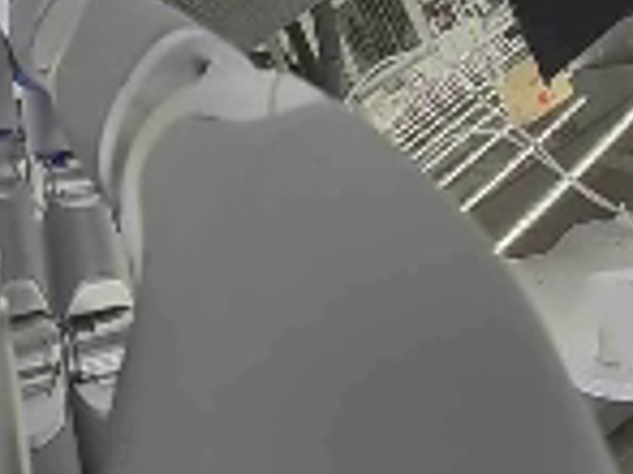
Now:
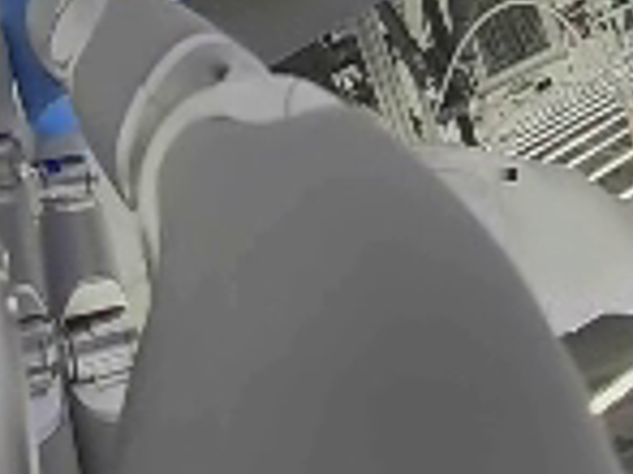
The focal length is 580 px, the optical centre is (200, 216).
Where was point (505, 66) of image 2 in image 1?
[378, 68]
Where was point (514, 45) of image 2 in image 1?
[384, 45]
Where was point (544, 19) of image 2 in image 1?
[412, 16]
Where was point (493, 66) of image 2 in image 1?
[365, 68]
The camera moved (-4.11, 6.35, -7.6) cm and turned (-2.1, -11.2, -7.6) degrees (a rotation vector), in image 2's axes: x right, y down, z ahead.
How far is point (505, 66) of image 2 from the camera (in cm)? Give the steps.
Same point in image 1: (378, 68)
Lens distortion: too large to triangulate
Depth by eye ~ 238.1 cm
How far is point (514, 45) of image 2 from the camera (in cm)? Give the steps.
Same point in image 1: (384, 45)
Lens distortion: too large to triangulate
Depth by eye ~ 233.8 cm
